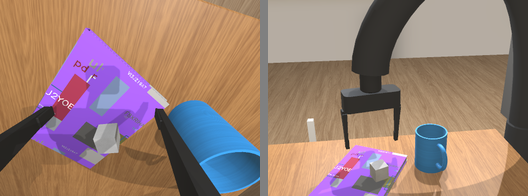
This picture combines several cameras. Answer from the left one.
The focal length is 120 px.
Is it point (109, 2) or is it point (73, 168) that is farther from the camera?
point (73, 168)

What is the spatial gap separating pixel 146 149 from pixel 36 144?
0.215m

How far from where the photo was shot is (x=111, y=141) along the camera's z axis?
0.162m

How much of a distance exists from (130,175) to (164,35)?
0.934 feet

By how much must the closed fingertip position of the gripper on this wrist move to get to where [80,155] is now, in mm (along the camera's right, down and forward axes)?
(-66, 93, 97)

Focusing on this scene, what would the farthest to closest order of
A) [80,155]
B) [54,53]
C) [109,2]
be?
[80,155] → [54,53] → [109,2]

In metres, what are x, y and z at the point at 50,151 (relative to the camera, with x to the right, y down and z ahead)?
(-0.161, 0.109, 0.239)

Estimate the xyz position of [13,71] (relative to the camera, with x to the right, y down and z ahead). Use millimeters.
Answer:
(-161, -37, 164)

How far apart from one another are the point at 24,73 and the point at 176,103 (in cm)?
22.6

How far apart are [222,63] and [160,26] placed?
0.095m

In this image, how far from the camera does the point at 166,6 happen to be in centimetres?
12.8

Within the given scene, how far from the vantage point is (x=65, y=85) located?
0.519 ft

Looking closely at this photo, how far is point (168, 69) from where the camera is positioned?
0.523ft

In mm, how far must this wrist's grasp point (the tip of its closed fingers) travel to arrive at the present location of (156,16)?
120

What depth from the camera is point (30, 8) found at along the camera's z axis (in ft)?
0.431

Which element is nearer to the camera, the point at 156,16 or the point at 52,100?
the point at 156,16

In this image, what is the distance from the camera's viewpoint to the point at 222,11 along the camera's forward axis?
0.129m

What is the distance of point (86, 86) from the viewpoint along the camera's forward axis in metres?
0.158

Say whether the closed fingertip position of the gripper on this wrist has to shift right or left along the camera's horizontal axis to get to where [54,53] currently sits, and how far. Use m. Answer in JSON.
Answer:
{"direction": "left", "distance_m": 0.071}

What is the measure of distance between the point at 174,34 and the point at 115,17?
7.1cm

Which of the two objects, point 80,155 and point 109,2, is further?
point 80,155

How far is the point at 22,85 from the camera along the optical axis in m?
0.174

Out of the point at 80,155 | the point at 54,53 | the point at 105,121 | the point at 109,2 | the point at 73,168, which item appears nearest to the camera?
the point at 109,2

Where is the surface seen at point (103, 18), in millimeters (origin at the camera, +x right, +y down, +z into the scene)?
(-30, -90, 134)

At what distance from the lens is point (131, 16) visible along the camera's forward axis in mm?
133

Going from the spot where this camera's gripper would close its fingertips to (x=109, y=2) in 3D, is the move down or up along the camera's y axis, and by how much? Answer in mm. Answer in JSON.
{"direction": "up", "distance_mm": 117}

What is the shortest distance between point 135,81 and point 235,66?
13.3 centimetres
